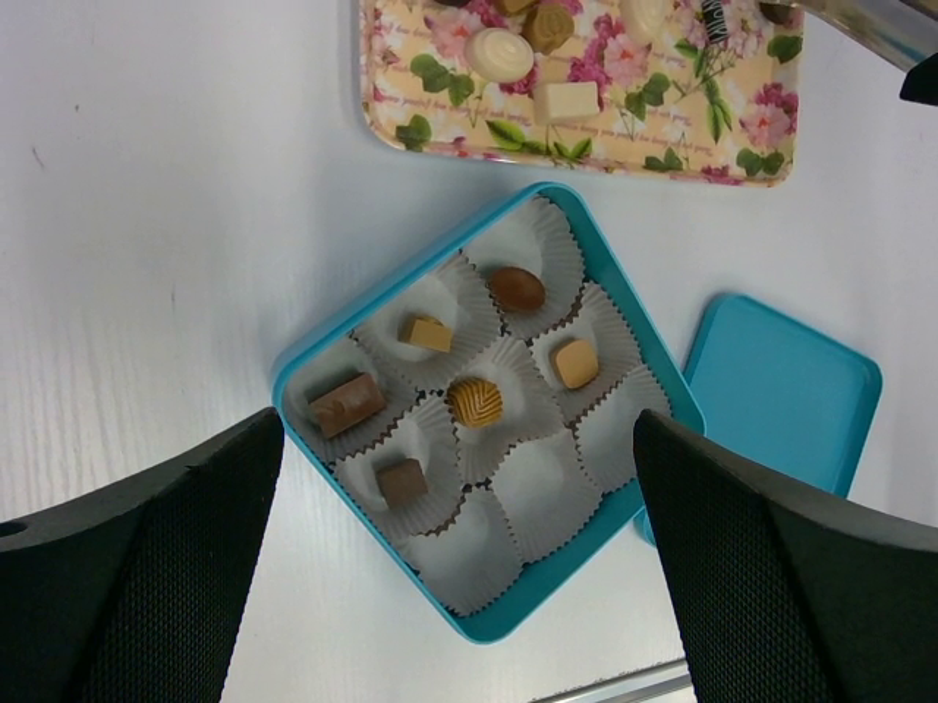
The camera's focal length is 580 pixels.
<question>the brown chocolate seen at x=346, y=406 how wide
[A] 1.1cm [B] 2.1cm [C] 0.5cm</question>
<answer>[B]</answer>
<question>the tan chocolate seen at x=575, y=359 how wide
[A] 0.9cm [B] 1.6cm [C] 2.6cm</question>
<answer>[C]</answer>
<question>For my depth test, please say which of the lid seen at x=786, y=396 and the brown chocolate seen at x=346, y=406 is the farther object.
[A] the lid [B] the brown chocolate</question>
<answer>[A]</answer>
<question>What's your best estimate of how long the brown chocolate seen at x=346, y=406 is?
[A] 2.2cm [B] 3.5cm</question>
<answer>[B]</answer>
